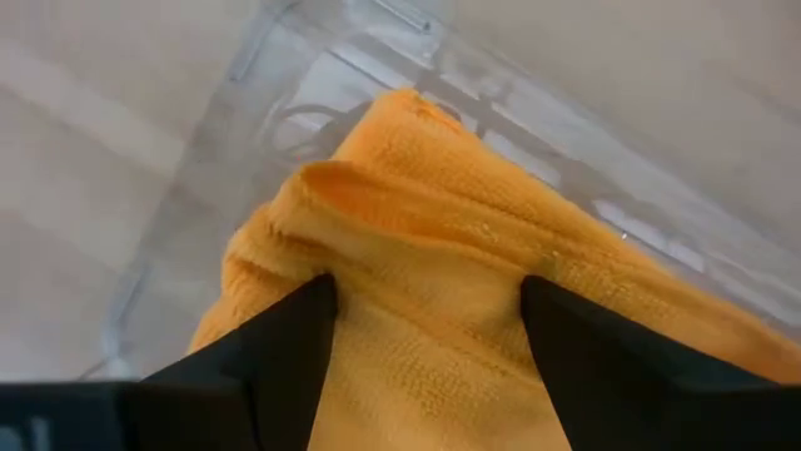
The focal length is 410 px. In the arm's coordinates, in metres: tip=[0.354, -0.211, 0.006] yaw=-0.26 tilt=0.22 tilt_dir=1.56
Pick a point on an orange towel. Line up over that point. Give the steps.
Orange towel: at (416, 217)
Going straight down, the gripper lands at: (437, 296)
Gap right in the picture ≈ -0.006 m
Gap up in the picture ≈ 0.021 m
Picture right, in the arm's axes = (cos(yaw), sin(yaw)) = (cos(-0.26), sin(-0.26)) = (0.966, -0.257)
Picture up, in the arm's axes = (-sin(yaw), cos(yaw)) = (0.257, 0.966)
Move = gap right × picture right + gap up × picture up = -0.006 × (0.966, -0.257) + 0.021 × (0.257, 0.966) = (0.000, 0.022) m
New position = tip + move = (0.354, -0.211) + (0.000, 0.022) = (0.354, -0.189) m
Distance to move = √(0.000² + 0.022²) = 0.022 m
Lined up already (within 0.02 m)? 0.022 ≥ 0.02, so no
